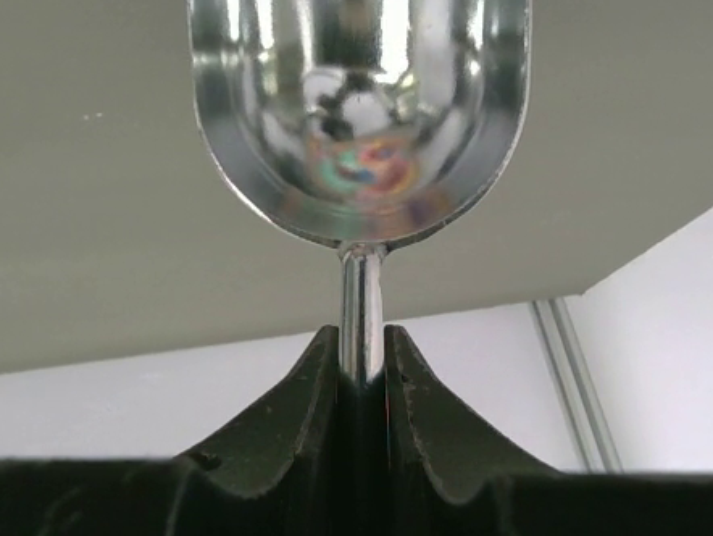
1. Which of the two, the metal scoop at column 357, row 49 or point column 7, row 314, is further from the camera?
point column 7, row 314
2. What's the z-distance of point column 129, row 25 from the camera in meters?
approx. 0.21 m
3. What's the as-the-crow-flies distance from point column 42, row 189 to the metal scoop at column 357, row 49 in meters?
approx. 0.24 m
